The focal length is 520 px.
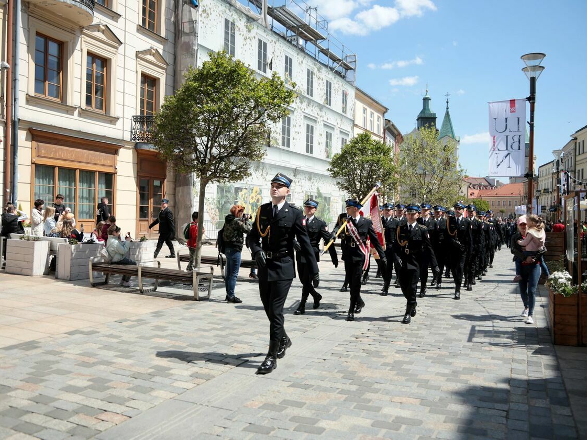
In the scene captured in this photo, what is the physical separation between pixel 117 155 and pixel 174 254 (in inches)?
186

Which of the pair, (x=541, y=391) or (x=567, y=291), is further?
(x=567, y=291)

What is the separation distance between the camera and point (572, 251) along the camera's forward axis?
26.8 ft

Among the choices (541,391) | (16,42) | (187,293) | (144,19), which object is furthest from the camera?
(144,19)

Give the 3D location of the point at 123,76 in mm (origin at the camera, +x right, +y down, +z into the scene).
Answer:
(-6376, -5411, 19289)

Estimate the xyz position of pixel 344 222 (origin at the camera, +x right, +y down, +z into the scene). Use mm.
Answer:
(881, 36, 8872)

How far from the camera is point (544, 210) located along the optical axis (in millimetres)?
67581

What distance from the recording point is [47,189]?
16.5 m

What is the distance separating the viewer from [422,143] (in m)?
34.2

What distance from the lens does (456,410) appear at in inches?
172

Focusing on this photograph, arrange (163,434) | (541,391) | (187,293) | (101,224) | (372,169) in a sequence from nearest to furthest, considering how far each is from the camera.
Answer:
(163,434) < (541,391) < (187,293) < (101,224) < (372,169)

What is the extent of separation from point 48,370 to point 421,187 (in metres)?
30.5

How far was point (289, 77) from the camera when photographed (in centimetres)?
2942

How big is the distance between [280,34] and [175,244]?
14.9 m

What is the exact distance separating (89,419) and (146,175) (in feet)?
57.1

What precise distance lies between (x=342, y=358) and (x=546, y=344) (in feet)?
9.48

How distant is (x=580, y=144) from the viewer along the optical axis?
64339mm

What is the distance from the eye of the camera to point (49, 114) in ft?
53.6

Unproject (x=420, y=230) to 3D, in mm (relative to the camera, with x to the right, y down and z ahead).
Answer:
(2304, 190, 9408)

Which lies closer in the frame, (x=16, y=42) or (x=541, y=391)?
(x=541, y=391)

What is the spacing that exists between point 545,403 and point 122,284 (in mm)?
8563

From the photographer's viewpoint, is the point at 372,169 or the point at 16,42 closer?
the point at 16,42

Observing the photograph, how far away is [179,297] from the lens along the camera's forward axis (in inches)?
386
